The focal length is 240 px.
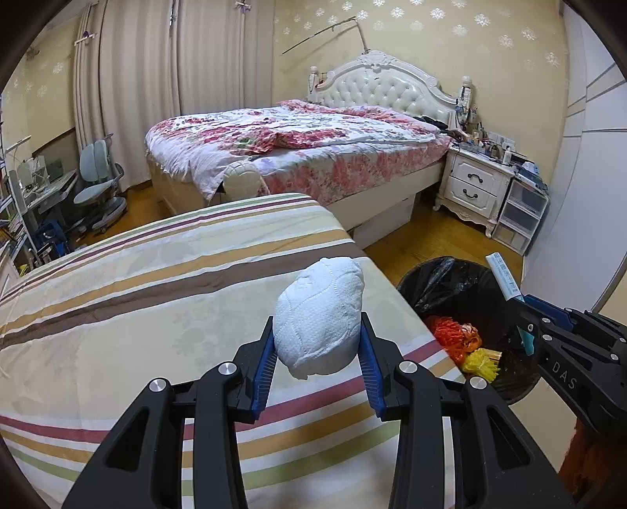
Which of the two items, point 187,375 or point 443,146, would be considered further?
point 443,146

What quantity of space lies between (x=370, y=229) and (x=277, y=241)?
105.4 centimetres

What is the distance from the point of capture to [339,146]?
0.80 m

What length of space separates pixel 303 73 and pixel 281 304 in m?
3.41

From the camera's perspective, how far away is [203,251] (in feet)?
0.88

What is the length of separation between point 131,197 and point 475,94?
352.0 centimetres

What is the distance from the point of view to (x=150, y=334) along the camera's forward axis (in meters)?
0.17

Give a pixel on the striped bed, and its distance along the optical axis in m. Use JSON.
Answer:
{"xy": [157, 298], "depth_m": 0.208}

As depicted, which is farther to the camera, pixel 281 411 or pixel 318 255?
pixel 318 255

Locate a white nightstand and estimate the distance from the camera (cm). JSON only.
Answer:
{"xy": [474, 184], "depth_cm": 141.8}

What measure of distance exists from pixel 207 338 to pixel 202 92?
298.3 centimetres

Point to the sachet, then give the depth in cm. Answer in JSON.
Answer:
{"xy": [504, 276], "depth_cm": 15.8}

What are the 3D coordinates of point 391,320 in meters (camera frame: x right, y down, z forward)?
(0.067, 0.051, 0.205)

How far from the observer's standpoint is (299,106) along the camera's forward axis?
2.04 m

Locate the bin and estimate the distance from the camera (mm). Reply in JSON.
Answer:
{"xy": [443, 282], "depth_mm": 372}

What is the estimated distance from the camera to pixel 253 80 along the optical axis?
2338mm

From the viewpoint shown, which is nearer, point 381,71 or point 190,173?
point 190,173

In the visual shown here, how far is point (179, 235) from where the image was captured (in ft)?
0.97

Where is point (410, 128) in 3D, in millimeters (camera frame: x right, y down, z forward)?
(603, -872, 1290)

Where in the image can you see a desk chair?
(98, 188)

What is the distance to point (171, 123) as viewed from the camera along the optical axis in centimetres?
134.3

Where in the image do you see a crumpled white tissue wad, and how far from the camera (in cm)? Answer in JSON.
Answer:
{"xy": [319, 319], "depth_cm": 9.9}

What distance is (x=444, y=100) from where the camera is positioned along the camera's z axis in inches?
59.33
